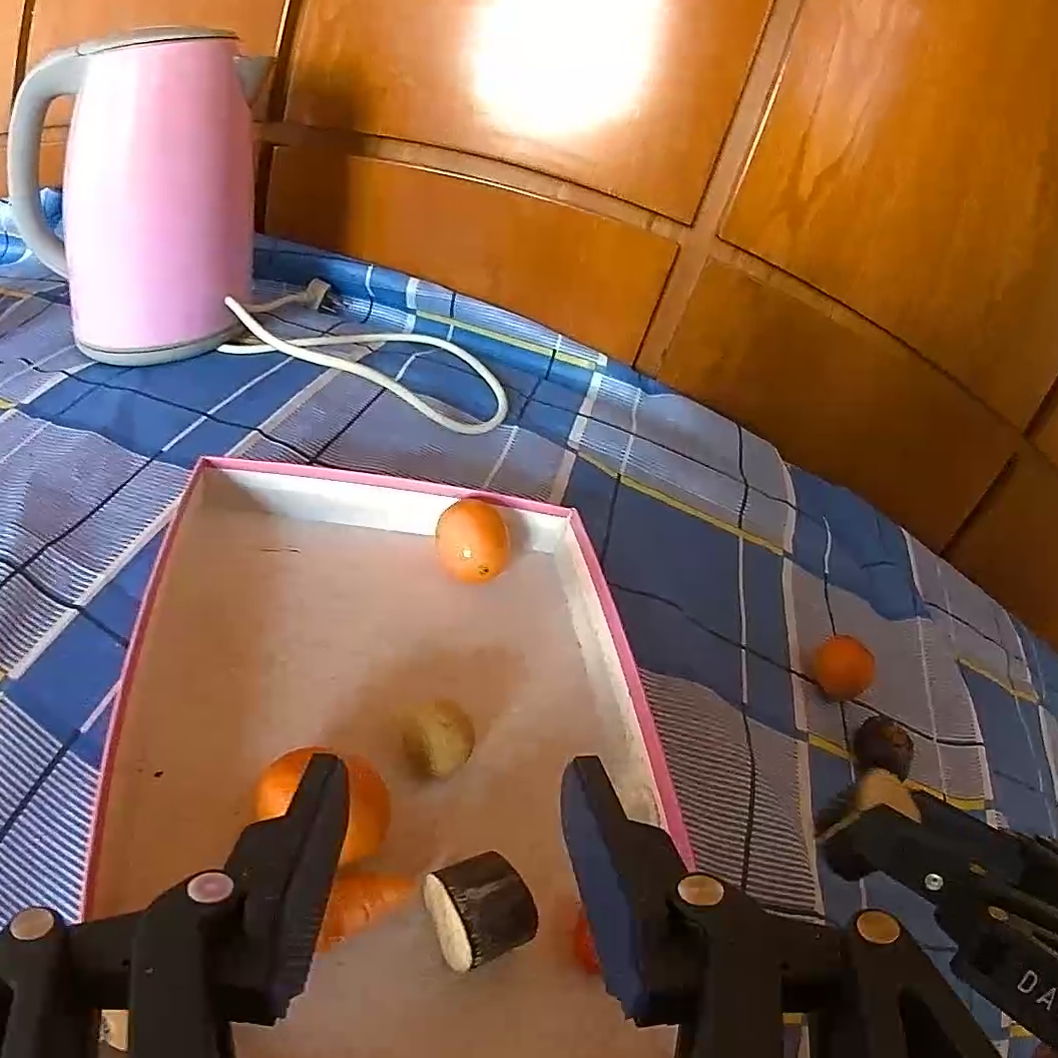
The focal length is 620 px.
(1) With respect to the pink kettle, is the small tan round fruit seen at [437, 734] on the right or the left as seen in the photo?
A: left
B: right
Solution: B
(2) Would a finger opening of 37 millimetres be too small for the small tan round fruit seen at [437, 734]?
A: No
B: Yes
Solution: A
(3) In screen terms, is the small tan round fruit seen at [437, 734] up or down from the pink kettle?
A: up
B: down
Solution: B
